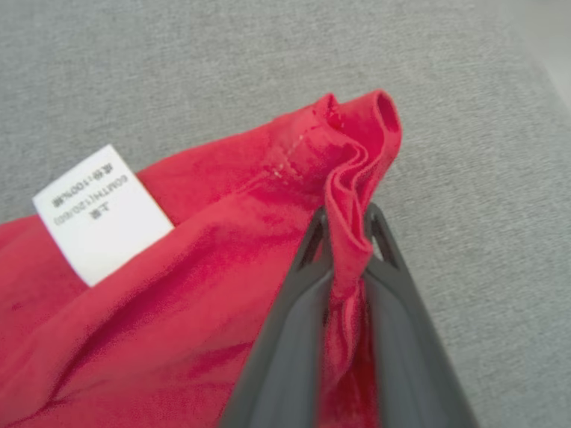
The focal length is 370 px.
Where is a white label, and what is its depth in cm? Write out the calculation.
Position in the image: (103, 213)
Opposite edges: (57, 245), (142, 184)
Span in the image = sqrt((142 - 57)^2 + (245 - 184)^2) = 105 px
Real span: about 4.1 cm
Depth = focal length * real span / span in the image = 370 * 4.1 / 105 = 14.4 cm
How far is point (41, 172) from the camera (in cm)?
15.9
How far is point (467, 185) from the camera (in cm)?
17.0
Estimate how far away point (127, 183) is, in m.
0.157
